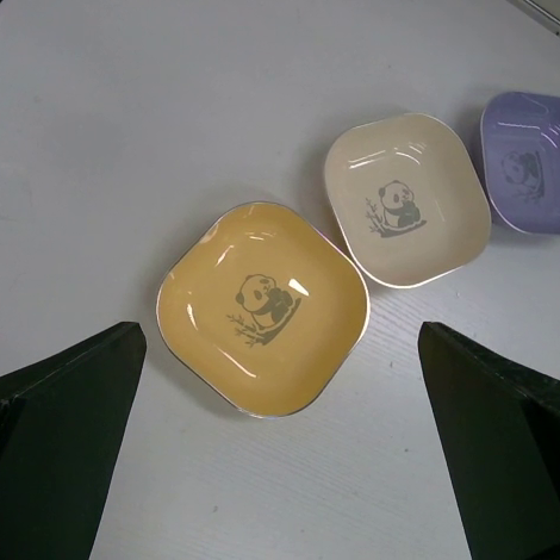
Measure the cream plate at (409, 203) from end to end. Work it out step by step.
Actual size ≈ 14.4 cm
Edges: (376, 121), (438, 275)
Size in pixels = √((438 - 376)² + (275 - 121)²) = 166 px
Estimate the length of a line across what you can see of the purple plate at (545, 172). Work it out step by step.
Actual size ≈ 13.6 cm
Edges: (544, 95), (544, 234)
Size in pixels = 234 - 95 = 139 px
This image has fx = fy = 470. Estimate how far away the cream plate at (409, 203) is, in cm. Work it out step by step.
Distance from the camera = focal length × actual size / size in pixels = 470 × 14.4 / 166 = 40.8 cm
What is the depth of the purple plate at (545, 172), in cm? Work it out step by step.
Distance from the camera = focal length × actual size / size in pixels = 470 × 13.6 / 139 = 46.0 cm
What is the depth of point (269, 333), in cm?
36.7
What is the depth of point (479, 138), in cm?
43.3
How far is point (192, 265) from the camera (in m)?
0.347
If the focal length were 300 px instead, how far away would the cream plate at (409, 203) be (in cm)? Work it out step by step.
Distance from the camera = focal length × actual size / size in pixels = 300 × 14.4 / 166 = 26.0 cm
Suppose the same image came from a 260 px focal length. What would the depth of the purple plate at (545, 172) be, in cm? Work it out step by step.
Distance from the camera = focal length × actual size / size in pixels = 260 × 13.6 / 139 = 25.4 cm
